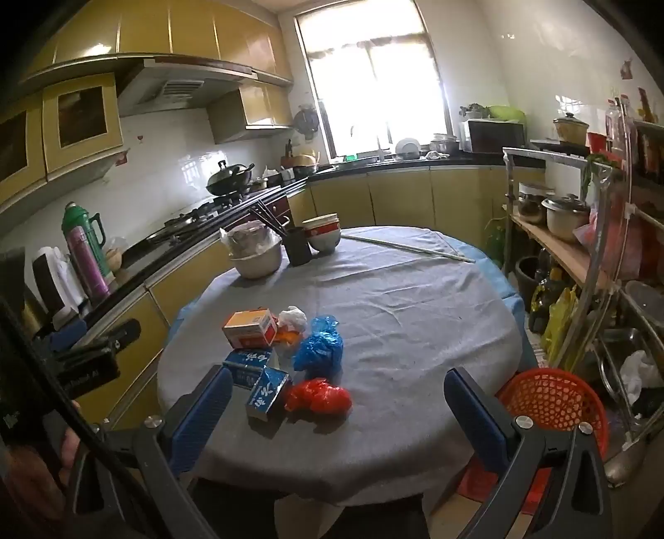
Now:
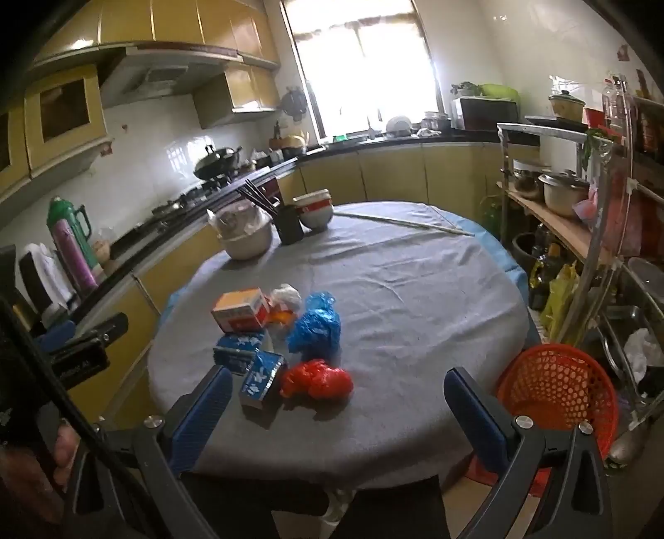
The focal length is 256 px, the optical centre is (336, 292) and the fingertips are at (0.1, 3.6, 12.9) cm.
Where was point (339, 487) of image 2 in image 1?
[333, 498]
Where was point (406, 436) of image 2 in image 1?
[398, 452]
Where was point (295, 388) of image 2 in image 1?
[298, 403]
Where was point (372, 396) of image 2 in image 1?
[369, 413]
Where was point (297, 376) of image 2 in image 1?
[301, 392]
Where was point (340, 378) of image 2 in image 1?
[340, 396]
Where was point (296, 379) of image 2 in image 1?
[300, 395]
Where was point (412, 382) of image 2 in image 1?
[406, 402]
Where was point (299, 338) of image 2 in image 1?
[304, 357]
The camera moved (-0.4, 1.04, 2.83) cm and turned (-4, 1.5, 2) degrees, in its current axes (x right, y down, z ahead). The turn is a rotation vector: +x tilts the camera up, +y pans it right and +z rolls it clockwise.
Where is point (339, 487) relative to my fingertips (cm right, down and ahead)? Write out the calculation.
Match in image 1: (333, 498)
Lens distortion: too large to triangulate
Estimated depth ≈ 23.1 cm
Right of the camera ≈ 0.4 cm
Down from the camera ≈ 22.5 cm
Offset = (right, down, depth) - fingertips = (0.4, 22.5, 23.1) - (0.1, 3.6, 12.9) = (0.3, 18.9, 10.2) cm
Is that point where the fingertips would close? no
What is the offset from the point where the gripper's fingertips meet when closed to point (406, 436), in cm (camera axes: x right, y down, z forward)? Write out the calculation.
Match in image 1: (398, 452)
Lens distortion: too large to triangulate
Estimated depth ≈ 24.0 cm
Right of the camera ≈ 7.6 cm
Down from the camera ≈ 15.8 cm
Offset = (right, down, depth) - fingertips = (7.6, 15.8, 24.0) - (0.1, 3.6, 12.9) = (7.5, 12.2, 11.1) cm
Is that point where the fingertips would close? no
